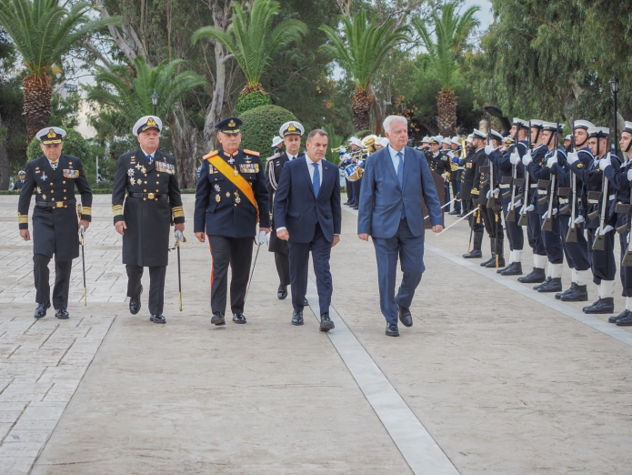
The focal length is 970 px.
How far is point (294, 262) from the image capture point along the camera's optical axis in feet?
30.5

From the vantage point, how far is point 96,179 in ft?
165

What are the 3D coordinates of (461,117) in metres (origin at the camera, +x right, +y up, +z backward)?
(8.80, 7.24, -58.57)

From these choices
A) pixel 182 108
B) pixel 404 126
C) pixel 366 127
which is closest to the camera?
pixel 404 126

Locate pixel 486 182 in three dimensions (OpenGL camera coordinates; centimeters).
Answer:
(244, 79, -1389)

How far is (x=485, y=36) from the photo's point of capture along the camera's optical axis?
34.0 metres

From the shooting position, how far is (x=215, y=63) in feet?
152

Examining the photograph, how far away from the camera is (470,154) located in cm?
1772

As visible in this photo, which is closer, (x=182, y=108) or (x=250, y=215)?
(x=250, y=215)

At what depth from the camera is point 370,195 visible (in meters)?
8.91

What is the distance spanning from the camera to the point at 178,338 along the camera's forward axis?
28.1 feet

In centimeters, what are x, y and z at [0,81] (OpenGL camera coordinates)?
(-1613, 797, -4963)

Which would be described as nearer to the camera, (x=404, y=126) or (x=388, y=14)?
(x=404, y=126)

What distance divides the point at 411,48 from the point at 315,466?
5023cm

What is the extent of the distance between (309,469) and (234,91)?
42.4 metres

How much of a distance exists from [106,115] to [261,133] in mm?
23286

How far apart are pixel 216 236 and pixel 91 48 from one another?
124 ft

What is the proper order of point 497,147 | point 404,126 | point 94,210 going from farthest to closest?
point 94,210
point 497,147
point 404,126

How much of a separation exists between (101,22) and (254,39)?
20.4ft

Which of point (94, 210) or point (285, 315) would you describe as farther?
point (94, 210)

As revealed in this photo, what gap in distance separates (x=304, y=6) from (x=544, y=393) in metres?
41.8

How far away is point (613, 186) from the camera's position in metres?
9.37

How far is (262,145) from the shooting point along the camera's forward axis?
99.6 ft
